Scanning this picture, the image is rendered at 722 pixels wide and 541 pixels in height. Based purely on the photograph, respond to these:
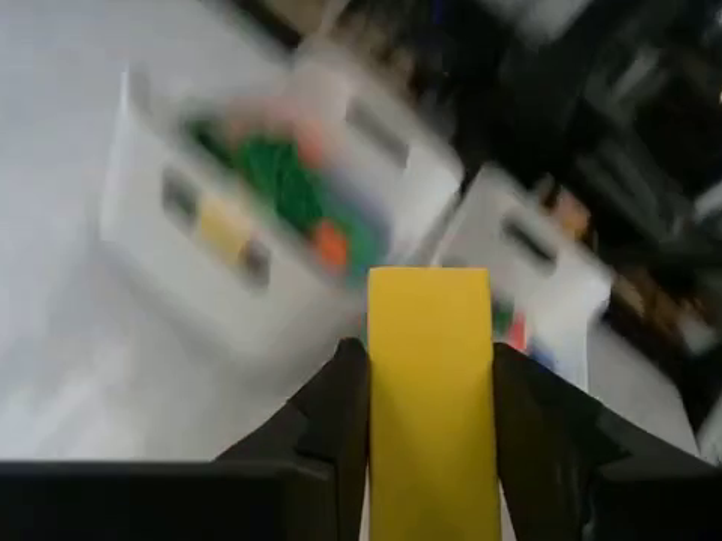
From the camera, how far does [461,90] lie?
24.71 inches

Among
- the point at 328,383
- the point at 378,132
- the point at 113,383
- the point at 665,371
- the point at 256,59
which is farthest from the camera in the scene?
the point at 665,371

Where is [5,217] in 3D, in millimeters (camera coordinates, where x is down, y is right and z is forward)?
(-23, -153, 212)

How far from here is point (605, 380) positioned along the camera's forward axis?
0.432m

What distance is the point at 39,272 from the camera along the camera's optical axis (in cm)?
20.6

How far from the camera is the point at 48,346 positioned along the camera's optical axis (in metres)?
0.190

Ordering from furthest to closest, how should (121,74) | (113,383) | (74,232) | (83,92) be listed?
(121,74), (83,92), (74,232), (113,383)

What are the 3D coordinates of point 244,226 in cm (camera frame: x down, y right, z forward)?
(-1.8, -4.7, 19.9)

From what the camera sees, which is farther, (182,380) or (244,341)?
(244,341)

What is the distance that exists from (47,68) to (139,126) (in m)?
0.138

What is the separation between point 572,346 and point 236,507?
362 millimetres

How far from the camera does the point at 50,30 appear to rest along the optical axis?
11.77 inches

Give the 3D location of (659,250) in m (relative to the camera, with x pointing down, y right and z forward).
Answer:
(-0.021, 0.311, 0.497)

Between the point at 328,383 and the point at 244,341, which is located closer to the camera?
the point at 328,383

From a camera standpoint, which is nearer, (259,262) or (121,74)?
(259,262)

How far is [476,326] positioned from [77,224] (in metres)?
0.208

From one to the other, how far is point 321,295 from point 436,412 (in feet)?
0.388

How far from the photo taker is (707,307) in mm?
556

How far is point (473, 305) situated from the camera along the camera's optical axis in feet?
0.317

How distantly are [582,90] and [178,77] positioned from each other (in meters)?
0.341

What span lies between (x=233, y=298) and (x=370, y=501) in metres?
0.152

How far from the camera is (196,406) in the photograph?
20.8cm

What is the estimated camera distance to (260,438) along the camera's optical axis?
2.52 inches
